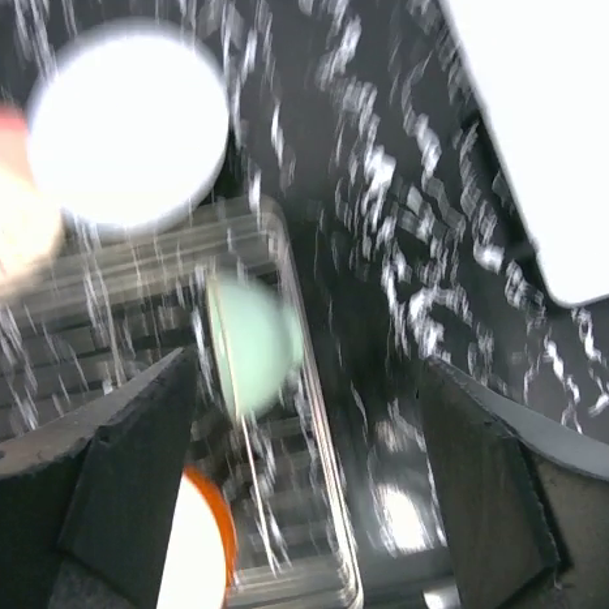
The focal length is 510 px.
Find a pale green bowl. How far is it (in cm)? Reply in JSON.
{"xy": [256, 329], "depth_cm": 36.8}
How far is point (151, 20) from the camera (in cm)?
56.8
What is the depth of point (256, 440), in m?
0.480
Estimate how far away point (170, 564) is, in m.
0.330
